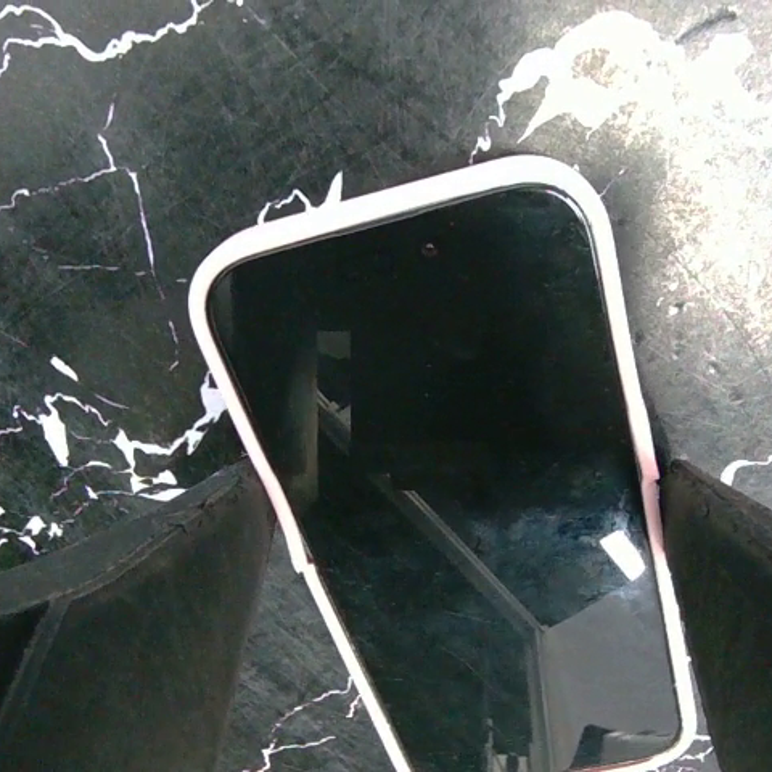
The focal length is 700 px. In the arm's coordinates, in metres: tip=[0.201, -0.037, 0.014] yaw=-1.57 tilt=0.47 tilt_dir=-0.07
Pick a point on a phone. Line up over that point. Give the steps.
Phone: at (409, 320)
Where the gripper would land: (463, 475)
Error right in the image ≈ -0.010 m
Error up in the image ≈ 0.035 m
Image right, in the arm's axes = (cos(yaw), sin(yaw)) = (cos(-1.57), sin(-1.57)) = (0.001, -1.000)
Image up, in the arm's axes = (-sin(yaw), cos(yaw)) = (1.000, 0.001)
Move = error right × image right + error up × image up = -0.010 × (0.001, -1.000) + 0.035 × (1.000, 0.001) = (0.035, 0.010) m
Target = tip + move = (0.201, -0.037) + (0.035, 0.010) = (0.236, -0.027) m
Length of the move = √(0.035² + 0.010²) = 0.036 m
Already lined up (within 0.02 m)? 0.036 ≥ 0.02, so no
